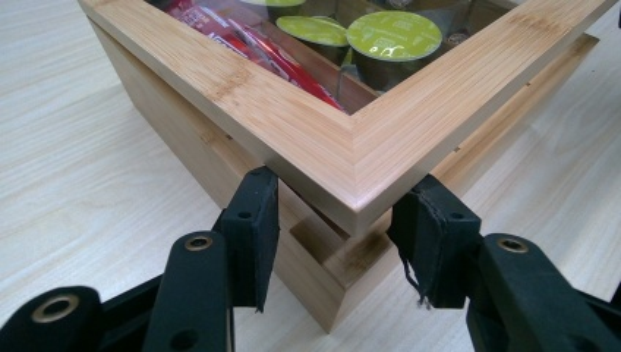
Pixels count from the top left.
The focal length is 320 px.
Give me the range from the camera to the point at (69, 173).
21.6 cm.

Give me the range from the camera to the point at (435, 38).
17.7 cm.

Give me the range from the camera to the point at (409, 107).
8.7 cm.

Give me the range from the camera to the point at (347, 311).
14.9 cm.

Give me the range from the camera to the point at (362, 93).
16.0 cm.

